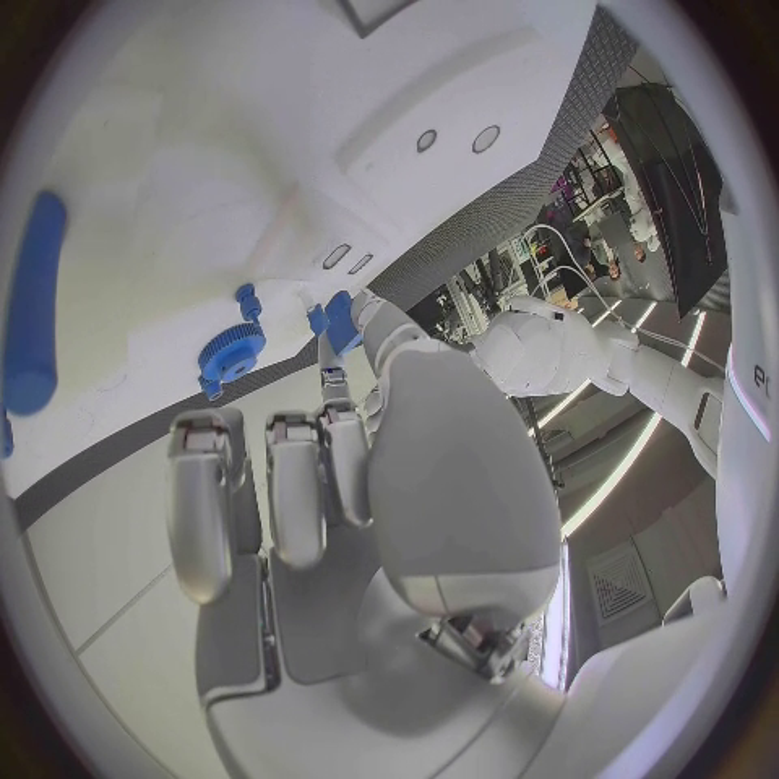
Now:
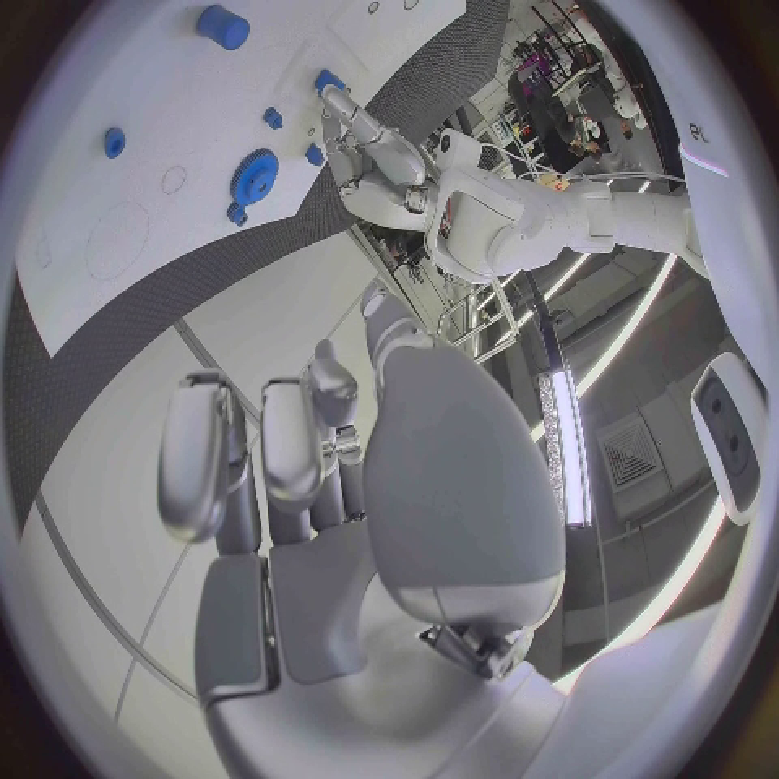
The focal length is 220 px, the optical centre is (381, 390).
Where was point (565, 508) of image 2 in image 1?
[540, 682]
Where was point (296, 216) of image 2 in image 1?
[296, 353]
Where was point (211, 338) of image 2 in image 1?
hidden
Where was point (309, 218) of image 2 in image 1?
[312, 350]
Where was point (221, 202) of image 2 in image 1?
[190, 372]
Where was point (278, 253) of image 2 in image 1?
[274, 377]
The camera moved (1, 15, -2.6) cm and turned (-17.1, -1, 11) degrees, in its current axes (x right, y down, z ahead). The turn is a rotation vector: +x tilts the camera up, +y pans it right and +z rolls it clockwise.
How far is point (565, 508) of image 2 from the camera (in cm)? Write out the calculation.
In image 1: (540, 682)
Lens distortion: too large to triangulate
Estimated depth ≈ 44.2 cm
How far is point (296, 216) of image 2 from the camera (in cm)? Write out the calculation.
In image 1: (296, 353)
Lens distortion: too large to triangulate
Estimated depth ≈ 36.8 cm
